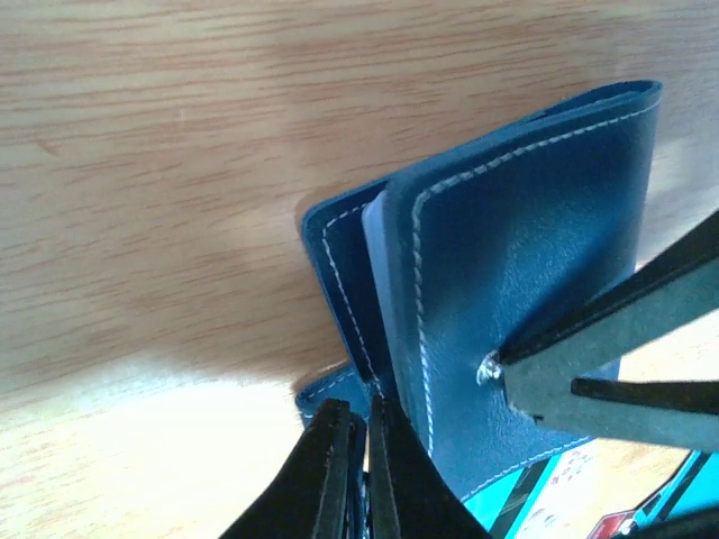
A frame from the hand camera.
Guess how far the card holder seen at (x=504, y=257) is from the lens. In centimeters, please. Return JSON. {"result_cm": 8.3}
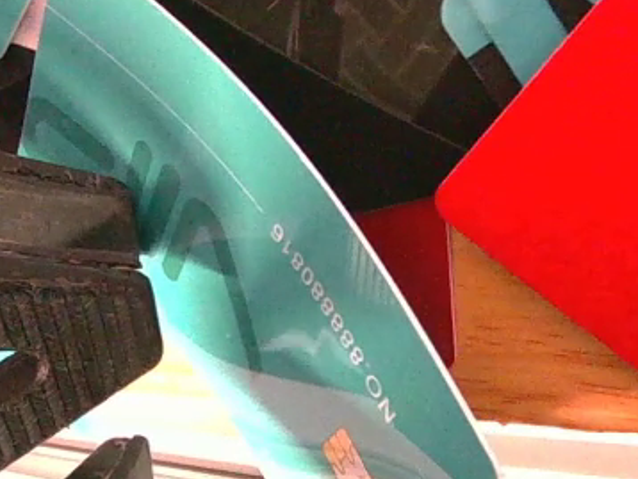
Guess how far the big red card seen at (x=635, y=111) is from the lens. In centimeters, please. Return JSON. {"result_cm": 6.8}
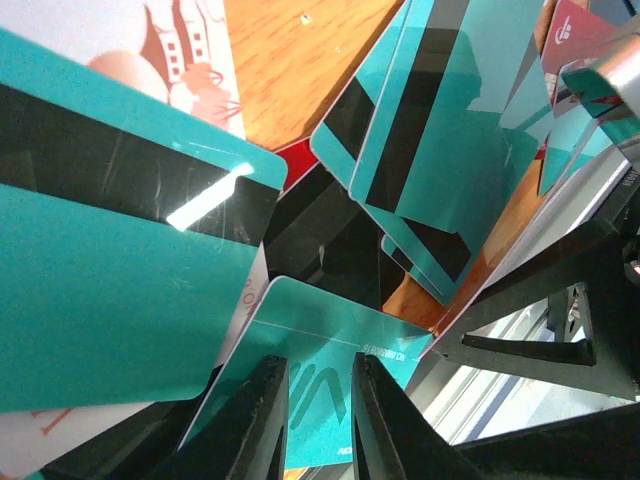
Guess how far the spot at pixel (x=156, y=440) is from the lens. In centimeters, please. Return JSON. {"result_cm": 8.1}
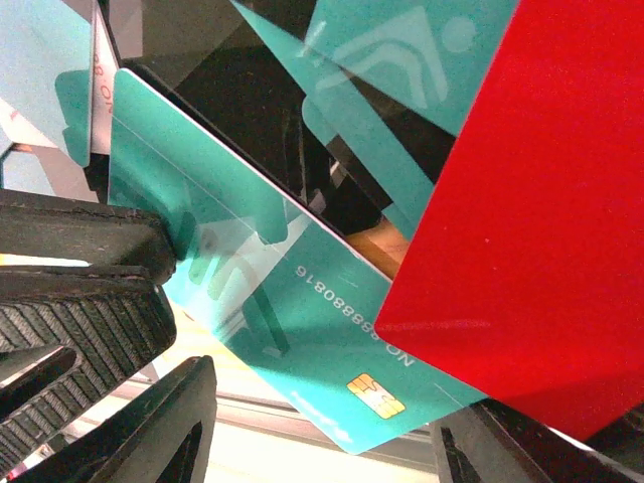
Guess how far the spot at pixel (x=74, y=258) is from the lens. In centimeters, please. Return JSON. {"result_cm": 8.1}
